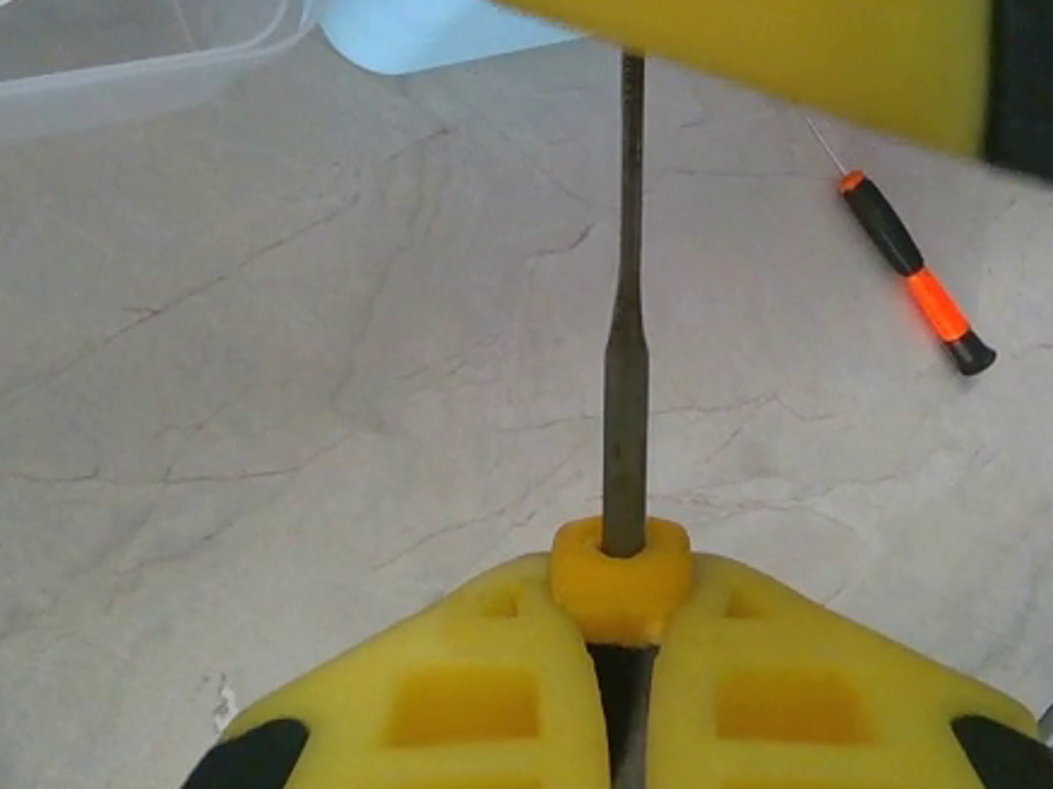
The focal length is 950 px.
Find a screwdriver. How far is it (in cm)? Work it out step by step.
Location: (864, 198)
Endpoints: (806, 117), (983, 371)
Apparent size = √((983 − 806)² + (371 − 117)²) = 310 px
Real size ≈ 12.3 cm
Distance = focal length × real size ÷ apparent size = 950 × 12.3 ÷ 310 = 37.7 cm
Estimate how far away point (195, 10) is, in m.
0.246
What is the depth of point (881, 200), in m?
0.365
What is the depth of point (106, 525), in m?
0.207
